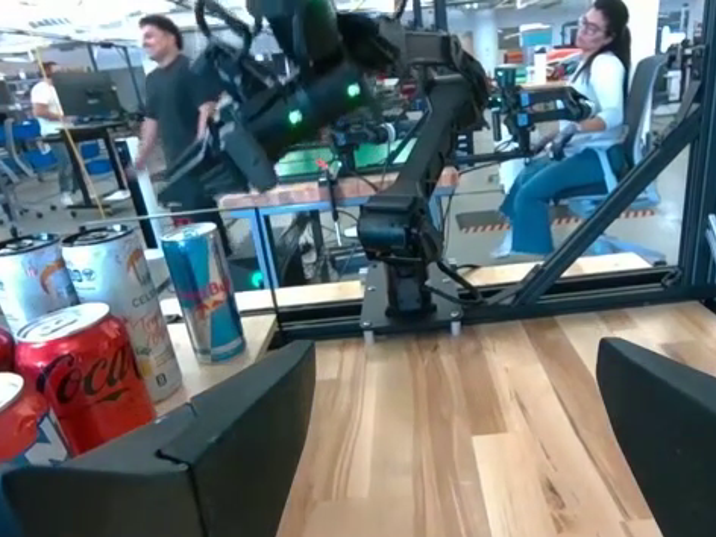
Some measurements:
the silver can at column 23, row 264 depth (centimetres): 38.5
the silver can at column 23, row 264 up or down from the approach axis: down
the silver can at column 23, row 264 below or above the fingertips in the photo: above
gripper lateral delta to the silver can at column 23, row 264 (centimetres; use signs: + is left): +32.2
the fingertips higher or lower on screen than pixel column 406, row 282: lower
